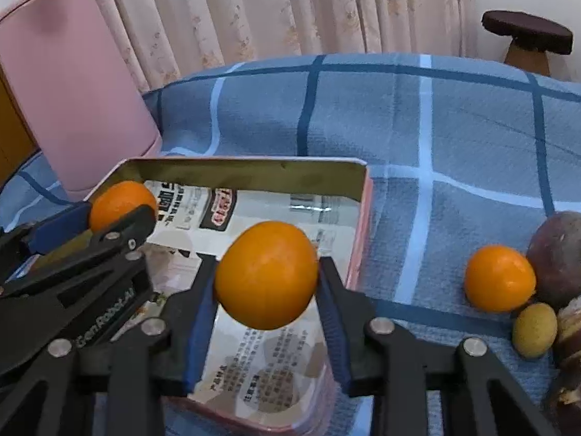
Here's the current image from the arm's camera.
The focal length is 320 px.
The small orange at 266,275 is approximately 34 millimetres in width.
In the comparison between the small orange at 266,275 and the blue checked cloth, the closer to the camera is the small orange.
